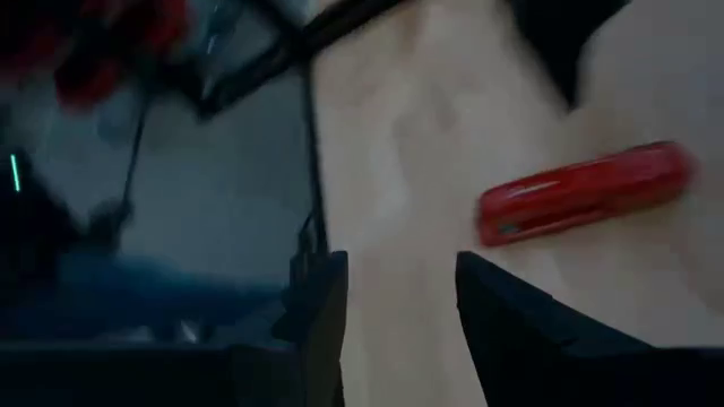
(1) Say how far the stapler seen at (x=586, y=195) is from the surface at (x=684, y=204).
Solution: 8.8 centimeters
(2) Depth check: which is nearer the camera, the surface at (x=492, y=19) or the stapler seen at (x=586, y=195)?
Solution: the stapler seen at (x=586, y=195)
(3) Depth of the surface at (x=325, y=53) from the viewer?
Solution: 65.4 centimeters
